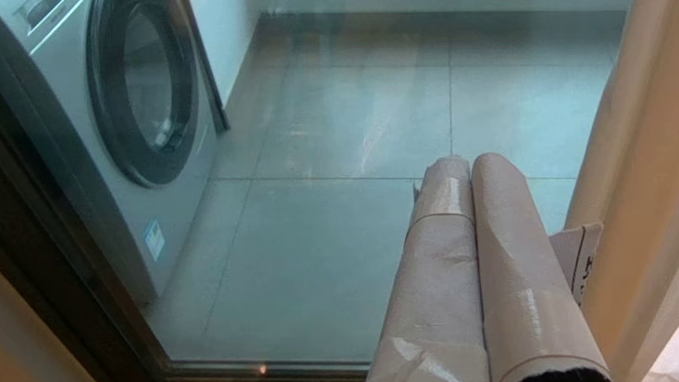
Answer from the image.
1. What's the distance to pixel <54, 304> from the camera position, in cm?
108.1 cm.
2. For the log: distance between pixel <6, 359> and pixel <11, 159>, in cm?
33.9 cm.
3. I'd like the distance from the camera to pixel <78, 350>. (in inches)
45.0 in.
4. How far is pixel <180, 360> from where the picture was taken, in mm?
1291 mm.
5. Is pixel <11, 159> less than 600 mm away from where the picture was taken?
No.
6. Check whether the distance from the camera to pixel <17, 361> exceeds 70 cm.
Yes.
